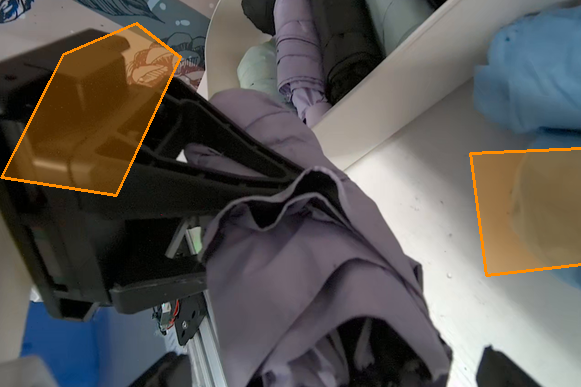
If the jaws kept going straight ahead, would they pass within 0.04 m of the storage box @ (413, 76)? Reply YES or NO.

NO

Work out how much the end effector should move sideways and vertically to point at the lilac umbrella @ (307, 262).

0.007 m left, 0.031 m up

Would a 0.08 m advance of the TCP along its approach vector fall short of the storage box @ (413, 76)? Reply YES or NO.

YES

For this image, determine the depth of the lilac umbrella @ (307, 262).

roughly 0.088 m

